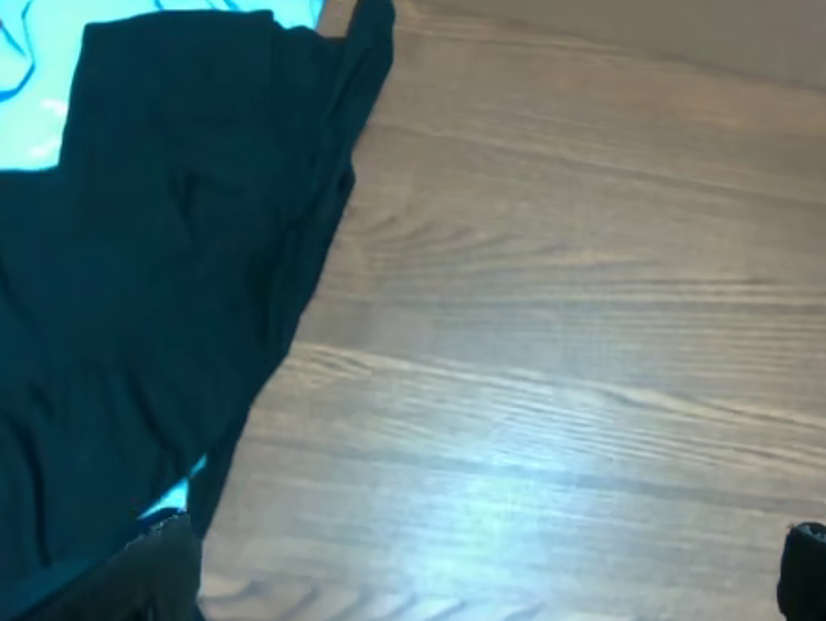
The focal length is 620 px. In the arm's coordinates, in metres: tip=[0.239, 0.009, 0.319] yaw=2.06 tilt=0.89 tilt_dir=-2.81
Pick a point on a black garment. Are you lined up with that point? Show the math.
Black garment: pixel (97, 268)
Going straight down, the gripper lands at: (391, 586)
Offset right in the image ≈ -0.208 m
Offset up in the image ≈ 0.189 m
Image right, in the arm's axes = (cos(yaw), sin(yaw)) = (cos(2.06), sin(2.06)) = (-0.470, 0.883)
Image up, in the arm's axes = (-sin(yaw), cos(yaw)) = (-0.883, -0.470)
Move = offset right × image right + offset up × image up = -0.208 × (-0.470, 0.883) + 0.189 × (-0.883, -0.470) = (-0.069, -0.272) m
New position = tip + move = (0.239, 0.009) + (-0.069, -0.272) = (0.170, -0.263) m
Distance to move = √((-0.069)² + (-0.272)²) = 0.281 m
Lined up (within 0.02 m)? 0.281 ≥ 0.02, so no
